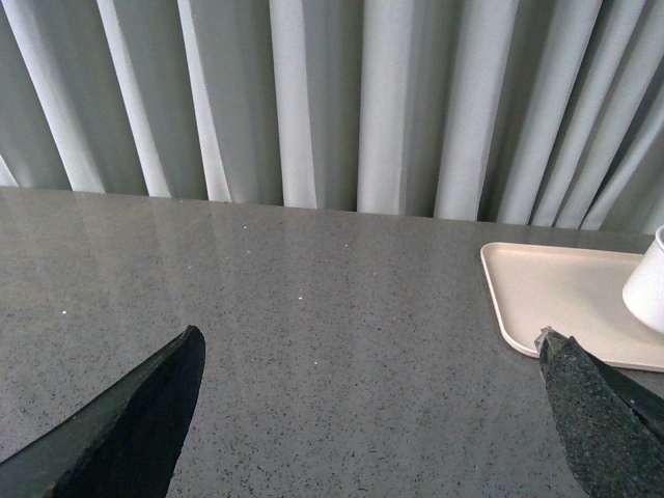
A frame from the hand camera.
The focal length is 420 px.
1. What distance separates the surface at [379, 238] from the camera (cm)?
64.1
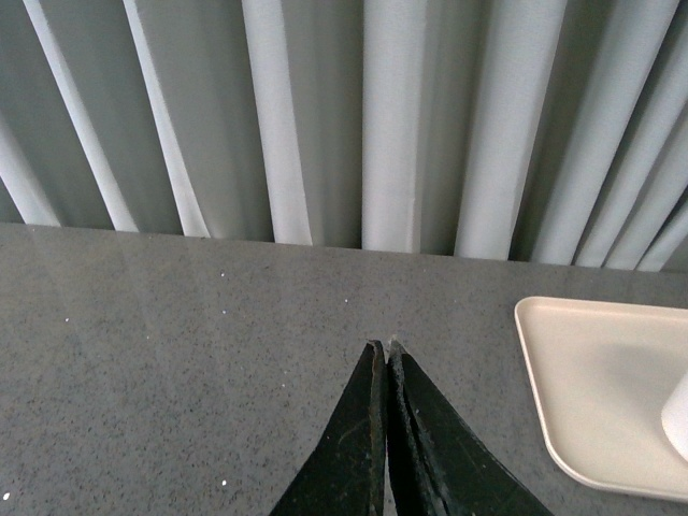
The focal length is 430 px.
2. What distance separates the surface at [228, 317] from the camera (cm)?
49.1
